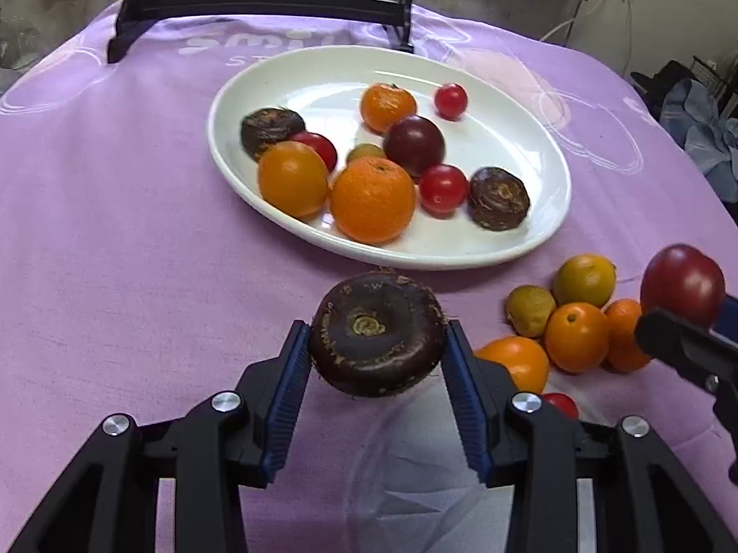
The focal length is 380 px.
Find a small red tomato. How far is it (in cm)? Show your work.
Pixel: (442, 185)
Edge pixels: (443, 164), (443, 213)
Apparent size = 213 - 164 = 49 px
Physical size ≈ 2.9 cm
Distance = focal length * physical size / apparent size = 380 * 2.9 / 49 = 22.5 cm
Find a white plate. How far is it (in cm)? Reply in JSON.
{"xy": [323, 82], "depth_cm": 30.6}
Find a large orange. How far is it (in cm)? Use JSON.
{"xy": [528, 364], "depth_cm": 14.9}
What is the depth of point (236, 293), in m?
0.177
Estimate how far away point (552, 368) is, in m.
0.180
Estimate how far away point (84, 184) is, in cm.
19.7
